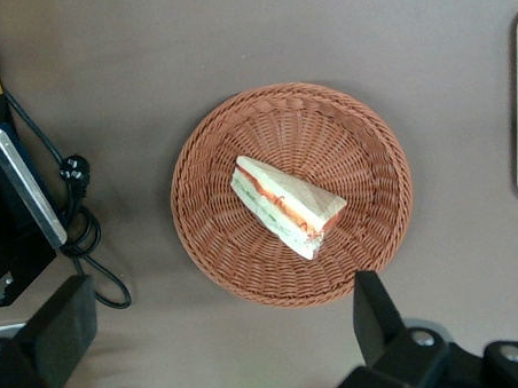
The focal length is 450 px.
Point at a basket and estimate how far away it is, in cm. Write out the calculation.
Pixel: (307, 129)
Endpoints: (172, 195), (411, 195)
Span in the image = 411 − 172 = 239 px
Real span ≈ 29.0 cm
Distance from the camera = focal length × real span / span in the image = 450 × 29.0 / 239 = 54.6 cm
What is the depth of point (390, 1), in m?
0.54
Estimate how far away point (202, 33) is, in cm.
54.5
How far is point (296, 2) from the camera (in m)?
0.54
